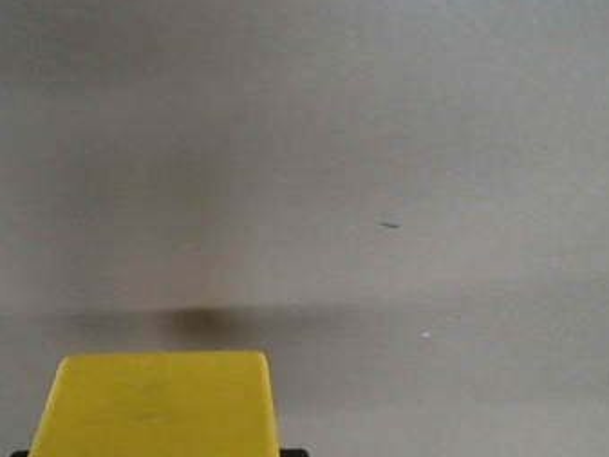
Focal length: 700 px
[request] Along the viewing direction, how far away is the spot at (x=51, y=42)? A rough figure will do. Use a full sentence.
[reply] The camera is separated from the spot at (x=51, y=42) by 165 mm.
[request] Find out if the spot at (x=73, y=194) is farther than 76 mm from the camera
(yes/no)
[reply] yes
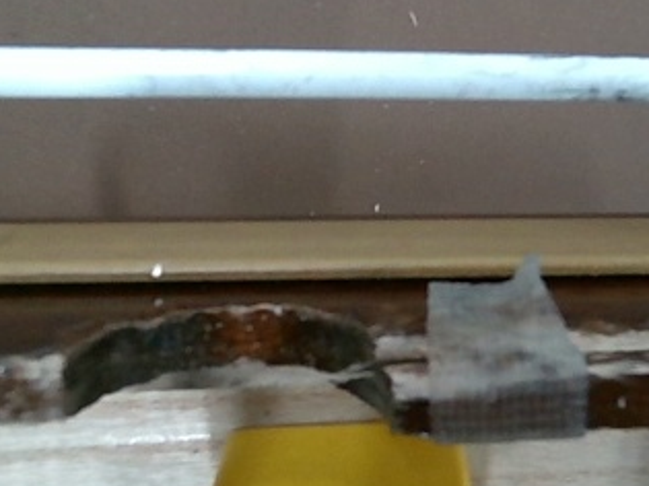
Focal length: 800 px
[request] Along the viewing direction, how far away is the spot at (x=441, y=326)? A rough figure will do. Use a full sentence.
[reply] The camera is separated from the spot at (x=441, y=326) by 106 mm.
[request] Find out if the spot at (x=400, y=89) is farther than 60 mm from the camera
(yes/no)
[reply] yes
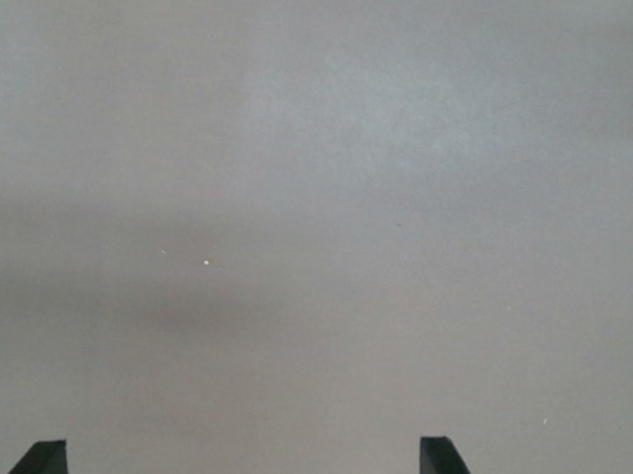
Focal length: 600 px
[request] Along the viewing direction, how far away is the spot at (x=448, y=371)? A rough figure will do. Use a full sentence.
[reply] The camera is separated from the spot at (x=448, y=371) by 634 mm.
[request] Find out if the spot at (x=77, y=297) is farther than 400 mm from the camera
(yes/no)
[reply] yes
